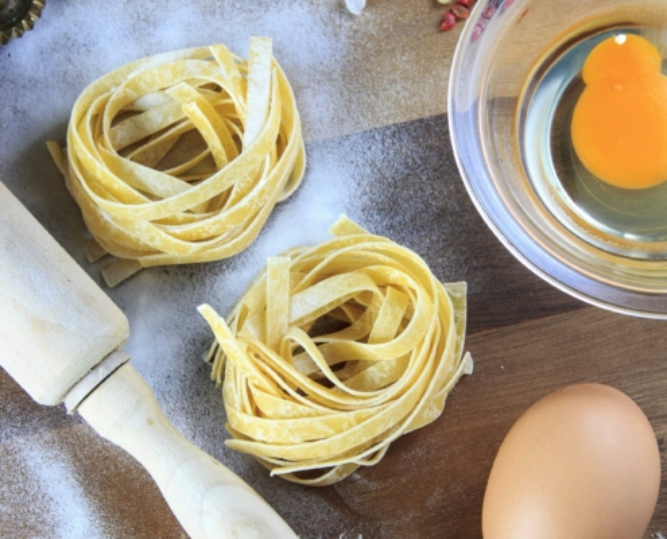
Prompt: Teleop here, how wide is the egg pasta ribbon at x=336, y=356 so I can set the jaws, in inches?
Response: 2.7 inches

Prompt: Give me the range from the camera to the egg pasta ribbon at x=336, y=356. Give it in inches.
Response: 11.5 inches

